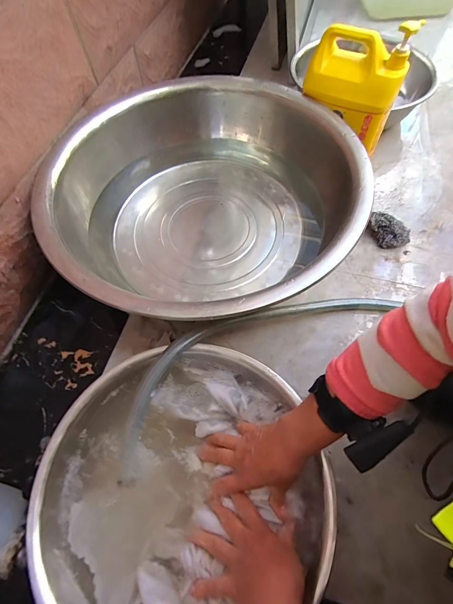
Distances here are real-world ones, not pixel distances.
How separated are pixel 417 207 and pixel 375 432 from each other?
0.643 m

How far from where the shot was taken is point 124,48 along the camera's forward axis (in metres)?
0.793

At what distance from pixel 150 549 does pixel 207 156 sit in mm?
799

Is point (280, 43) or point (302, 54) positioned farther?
point (280, 43)

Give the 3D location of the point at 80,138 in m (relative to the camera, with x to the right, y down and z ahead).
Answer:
(-0.252, -0.281, 0.537)

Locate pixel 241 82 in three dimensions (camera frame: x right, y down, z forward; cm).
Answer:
(3.4, -50.3, 71.8)

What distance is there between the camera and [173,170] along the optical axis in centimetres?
77.8

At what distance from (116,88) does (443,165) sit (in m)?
0.885

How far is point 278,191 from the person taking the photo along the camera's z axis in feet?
2.504

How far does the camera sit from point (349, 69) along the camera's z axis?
63.3 cm

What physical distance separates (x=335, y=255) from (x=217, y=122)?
0.506 m

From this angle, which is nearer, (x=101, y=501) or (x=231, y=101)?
(x=101, y=501)

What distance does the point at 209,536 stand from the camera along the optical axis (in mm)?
417

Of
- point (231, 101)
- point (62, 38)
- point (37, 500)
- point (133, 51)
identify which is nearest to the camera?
point (37, 500)

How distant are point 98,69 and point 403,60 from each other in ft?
2.115

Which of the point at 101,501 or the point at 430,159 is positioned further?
the point at 430,159

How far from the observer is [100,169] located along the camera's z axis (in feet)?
2.326

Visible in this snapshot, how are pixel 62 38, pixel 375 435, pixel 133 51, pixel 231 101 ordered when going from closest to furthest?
pixel 375 435 → pixel 62 38 → pixel 231 101 → pixel 133 51

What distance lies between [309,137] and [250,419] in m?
0.686

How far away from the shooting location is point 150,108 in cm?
72.7

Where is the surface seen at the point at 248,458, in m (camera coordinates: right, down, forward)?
(0.029, 0.208, 0.416)

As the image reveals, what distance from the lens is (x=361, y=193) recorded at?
0.543 m

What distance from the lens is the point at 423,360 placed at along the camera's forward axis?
27.7 cm
